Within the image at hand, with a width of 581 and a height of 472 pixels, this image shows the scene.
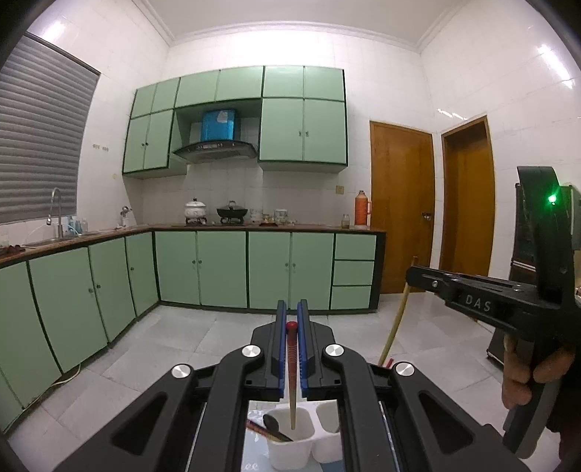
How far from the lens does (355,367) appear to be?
6.5 centimetres

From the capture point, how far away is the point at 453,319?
1698 mm

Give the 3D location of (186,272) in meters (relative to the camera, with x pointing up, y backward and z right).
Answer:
(-0.328, -1.935, -0.971)

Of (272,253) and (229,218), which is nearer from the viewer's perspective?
(272,253)

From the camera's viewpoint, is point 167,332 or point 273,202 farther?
point 273,202

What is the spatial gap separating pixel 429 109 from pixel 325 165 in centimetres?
189.4

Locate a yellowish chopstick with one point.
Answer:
(397, 322)

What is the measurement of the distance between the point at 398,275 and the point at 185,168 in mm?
2799

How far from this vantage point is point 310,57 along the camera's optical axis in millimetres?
2194

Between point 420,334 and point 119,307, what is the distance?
2.408 m

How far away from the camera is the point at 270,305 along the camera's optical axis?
1.968 meters

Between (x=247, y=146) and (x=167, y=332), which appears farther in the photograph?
(x=247, y=146)

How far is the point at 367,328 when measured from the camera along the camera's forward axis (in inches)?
66.85

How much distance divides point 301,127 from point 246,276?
141.5 centimetres

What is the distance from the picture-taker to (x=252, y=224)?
6.598 ft

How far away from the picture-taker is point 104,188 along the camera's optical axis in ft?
5.470

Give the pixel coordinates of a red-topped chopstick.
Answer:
[292, 366]

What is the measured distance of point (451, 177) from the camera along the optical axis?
2.215 meters

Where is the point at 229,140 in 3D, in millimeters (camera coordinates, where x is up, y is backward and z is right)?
(868, -1875, -549)

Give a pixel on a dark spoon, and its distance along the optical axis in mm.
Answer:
[271, 424], 249 mm

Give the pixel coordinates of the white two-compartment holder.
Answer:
(291, 453)
